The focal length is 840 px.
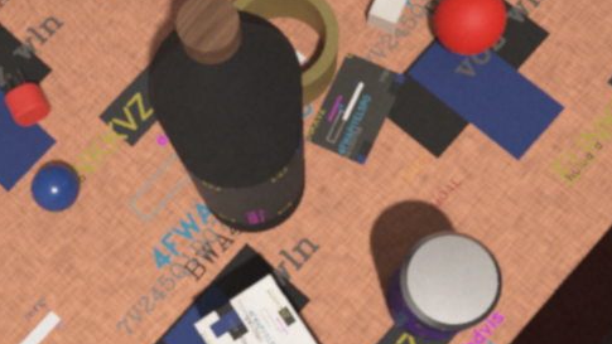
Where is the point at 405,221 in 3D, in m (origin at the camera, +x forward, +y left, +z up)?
(0.692, -0.081, -0.040)

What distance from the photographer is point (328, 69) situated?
68.3 cm

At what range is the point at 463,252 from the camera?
563mm

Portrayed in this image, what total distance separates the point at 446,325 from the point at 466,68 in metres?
0.26

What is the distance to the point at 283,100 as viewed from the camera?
1.512 ft

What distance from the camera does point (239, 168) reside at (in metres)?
0.49

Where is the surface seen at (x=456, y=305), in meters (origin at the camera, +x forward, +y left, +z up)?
(0.554, -0.097, -0.087)

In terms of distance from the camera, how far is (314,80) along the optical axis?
2.208ft

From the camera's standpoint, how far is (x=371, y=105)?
71.7 centimetres

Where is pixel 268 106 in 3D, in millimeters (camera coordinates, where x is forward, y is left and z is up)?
(453, 20, 35)

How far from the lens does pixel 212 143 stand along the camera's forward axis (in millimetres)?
459

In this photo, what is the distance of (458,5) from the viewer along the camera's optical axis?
0.68 meters

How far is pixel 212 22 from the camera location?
1.316ft
